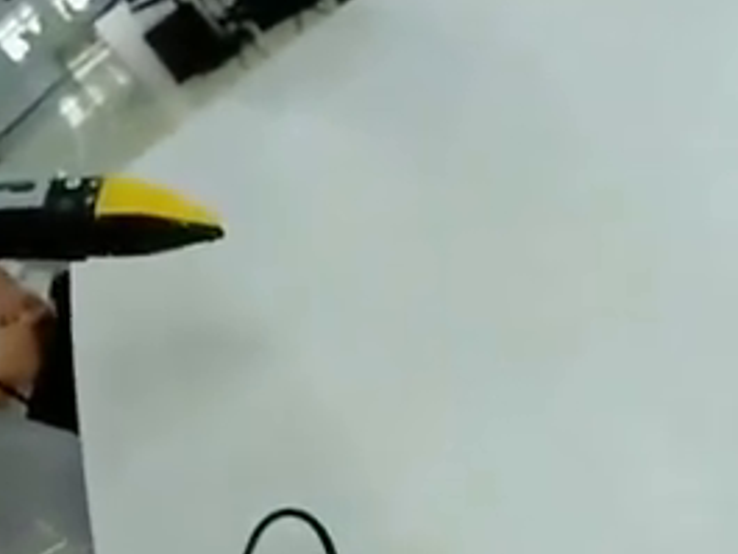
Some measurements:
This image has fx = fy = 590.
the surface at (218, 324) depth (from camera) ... 249 millimeters
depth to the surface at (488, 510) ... 139 millimeters
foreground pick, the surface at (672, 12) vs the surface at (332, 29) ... The surface at (672, 12)
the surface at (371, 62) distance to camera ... 372 millimeters
